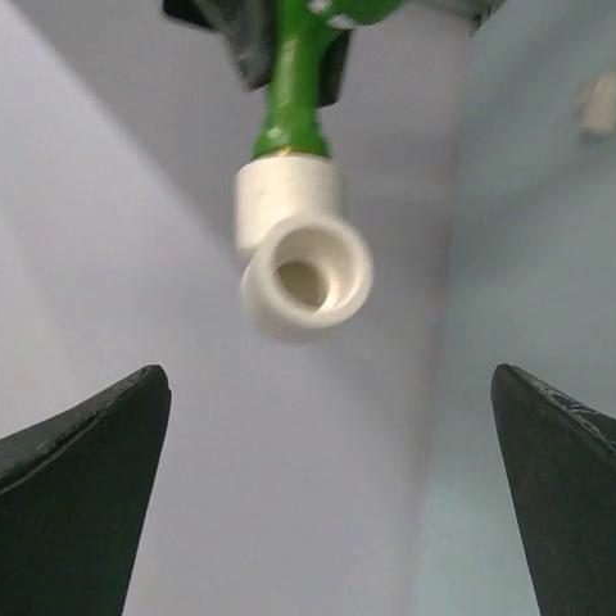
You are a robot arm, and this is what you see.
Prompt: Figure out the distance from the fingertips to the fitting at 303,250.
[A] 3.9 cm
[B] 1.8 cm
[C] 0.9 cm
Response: A

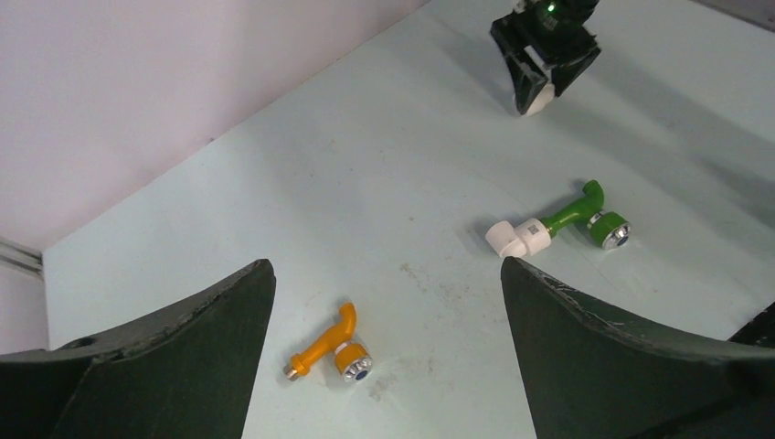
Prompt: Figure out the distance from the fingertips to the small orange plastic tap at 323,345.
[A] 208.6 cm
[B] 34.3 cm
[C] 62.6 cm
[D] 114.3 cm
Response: B

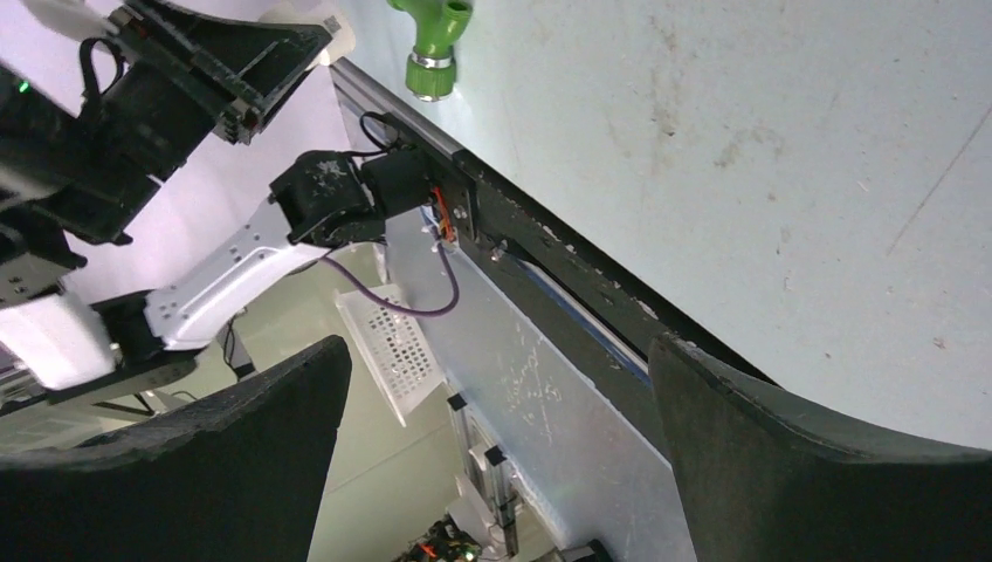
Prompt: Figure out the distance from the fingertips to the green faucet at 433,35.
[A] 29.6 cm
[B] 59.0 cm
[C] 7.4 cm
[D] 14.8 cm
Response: A

